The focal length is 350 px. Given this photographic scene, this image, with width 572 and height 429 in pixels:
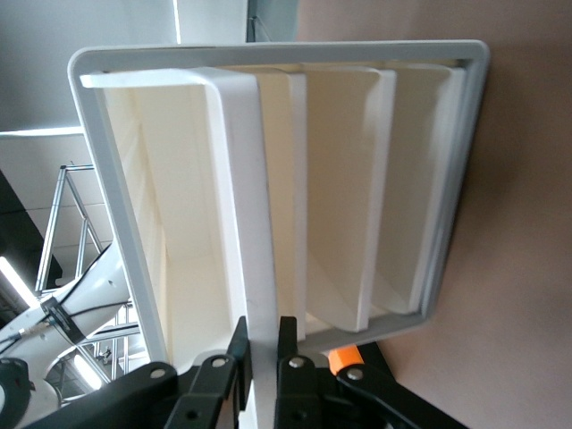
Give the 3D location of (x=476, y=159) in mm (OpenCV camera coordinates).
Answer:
(161, -50, 295)

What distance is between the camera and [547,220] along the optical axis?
243mm

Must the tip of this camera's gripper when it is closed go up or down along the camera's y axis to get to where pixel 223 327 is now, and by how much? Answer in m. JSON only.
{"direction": "down", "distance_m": 0.045}

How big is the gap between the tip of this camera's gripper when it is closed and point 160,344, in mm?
136

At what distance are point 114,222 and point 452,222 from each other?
29.1cm

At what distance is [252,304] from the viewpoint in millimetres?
134

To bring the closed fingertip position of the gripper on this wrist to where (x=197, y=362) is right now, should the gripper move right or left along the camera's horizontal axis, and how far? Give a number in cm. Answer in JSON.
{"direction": "left", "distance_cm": 6.8}

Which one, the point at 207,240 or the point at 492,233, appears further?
the point at 207,240

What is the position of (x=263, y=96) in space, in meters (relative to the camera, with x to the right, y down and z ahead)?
(-0.019, -0.091, 0.257)

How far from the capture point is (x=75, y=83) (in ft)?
0.630

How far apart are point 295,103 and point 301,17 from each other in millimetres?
483

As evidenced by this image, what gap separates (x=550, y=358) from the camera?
0.254m

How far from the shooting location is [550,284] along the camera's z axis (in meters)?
0.247

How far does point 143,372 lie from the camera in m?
0.111

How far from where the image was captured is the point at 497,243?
0.936 ft

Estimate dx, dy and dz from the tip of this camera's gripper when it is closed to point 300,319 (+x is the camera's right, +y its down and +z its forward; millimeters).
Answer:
(22, 36, 172)

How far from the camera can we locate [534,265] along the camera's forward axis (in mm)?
257

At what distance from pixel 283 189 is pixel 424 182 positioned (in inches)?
5.33

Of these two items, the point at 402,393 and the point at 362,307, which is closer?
the point at 402,393

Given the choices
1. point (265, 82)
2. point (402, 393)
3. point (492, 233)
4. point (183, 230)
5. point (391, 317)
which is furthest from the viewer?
point (183, 230)

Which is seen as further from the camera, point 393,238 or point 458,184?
point 393,238

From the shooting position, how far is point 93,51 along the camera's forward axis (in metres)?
0.192

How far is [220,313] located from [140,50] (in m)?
0.249

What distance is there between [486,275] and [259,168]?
0.266 metres

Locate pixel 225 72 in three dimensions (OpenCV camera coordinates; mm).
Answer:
(-23, -52, 124)

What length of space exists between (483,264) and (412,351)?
0.582 feet

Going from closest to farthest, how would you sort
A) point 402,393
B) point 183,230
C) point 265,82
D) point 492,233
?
point 402,393 → point 265,82 → point 492,233 → point 183,230
